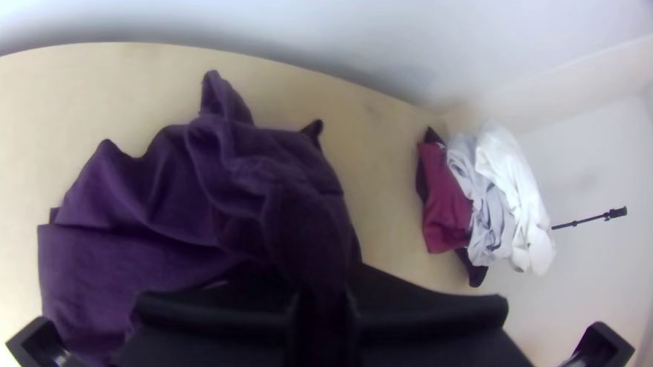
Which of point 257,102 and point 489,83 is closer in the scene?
point 257,102

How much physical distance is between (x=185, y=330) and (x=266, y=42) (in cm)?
43.7

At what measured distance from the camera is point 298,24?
1.154 feet

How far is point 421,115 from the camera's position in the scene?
1.608 feet

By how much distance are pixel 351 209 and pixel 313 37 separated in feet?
0.992

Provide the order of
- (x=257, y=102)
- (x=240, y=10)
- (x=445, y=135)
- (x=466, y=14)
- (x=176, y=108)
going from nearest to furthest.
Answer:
1. (x=176, y=108)
2. (x=257, y=102)
3. (x=240, y=10)
4. (x=466, y=14)
5. (x=445, y=135)

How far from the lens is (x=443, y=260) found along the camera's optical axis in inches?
16.19

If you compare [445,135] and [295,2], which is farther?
[445,135]

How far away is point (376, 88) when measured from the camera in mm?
606

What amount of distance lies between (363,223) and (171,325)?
274 millimetres

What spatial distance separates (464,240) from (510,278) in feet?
3.003

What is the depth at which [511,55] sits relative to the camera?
481 millimetres

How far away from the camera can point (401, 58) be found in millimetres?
493

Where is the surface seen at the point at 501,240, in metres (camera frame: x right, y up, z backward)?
(0.290, -0.091, -0.346)

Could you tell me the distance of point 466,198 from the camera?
1.246ft

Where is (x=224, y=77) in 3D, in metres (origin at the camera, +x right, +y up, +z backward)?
(-0.101, 0.107, -0.228)

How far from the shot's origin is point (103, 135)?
14.3cm

